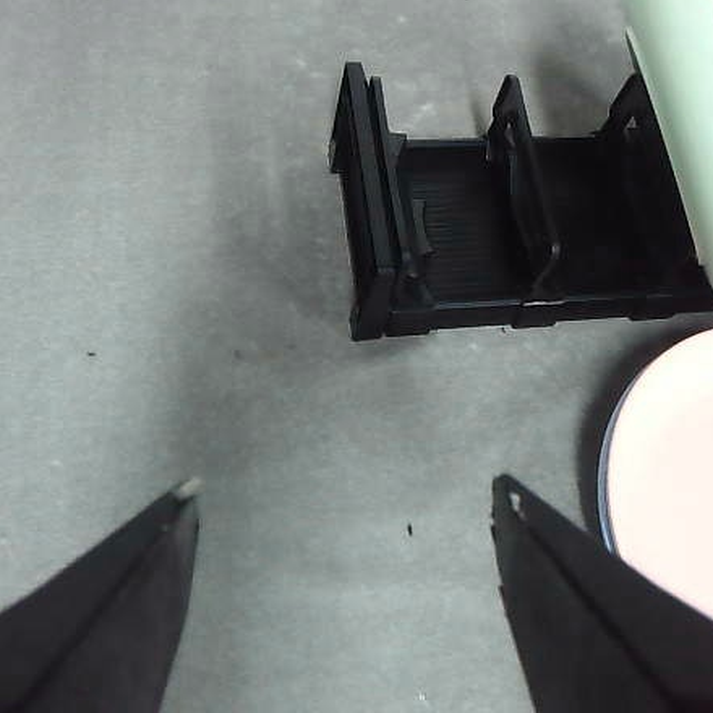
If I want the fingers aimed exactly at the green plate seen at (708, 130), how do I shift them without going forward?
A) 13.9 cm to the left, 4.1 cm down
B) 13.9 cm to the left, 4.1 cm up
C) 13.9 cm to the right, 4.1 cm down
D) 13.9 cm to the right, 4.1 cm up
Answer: D
